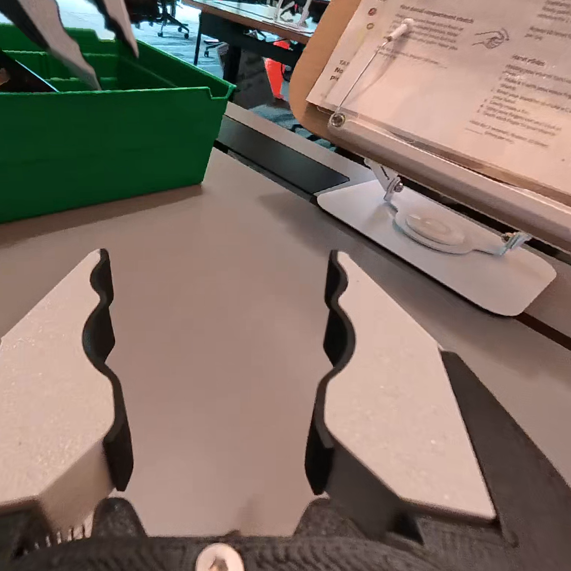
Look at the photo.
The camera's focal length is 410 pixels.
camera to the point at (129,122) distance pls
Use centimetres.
Estimated at 31.4 centimeters.

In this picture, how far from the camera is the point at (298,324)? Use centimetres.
Roughly 30.2 centimeters.

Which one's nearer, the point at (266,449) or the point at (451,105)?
Going with the point at (266,449).

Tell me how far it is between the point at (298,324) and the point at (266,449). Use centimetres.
About 10.5 centimeters.

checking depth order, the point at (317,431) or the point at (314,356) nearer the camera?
The point at (317,431) is closest.

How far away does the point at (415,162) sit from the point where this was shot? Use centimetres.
I'd say 33.2 centimeters.

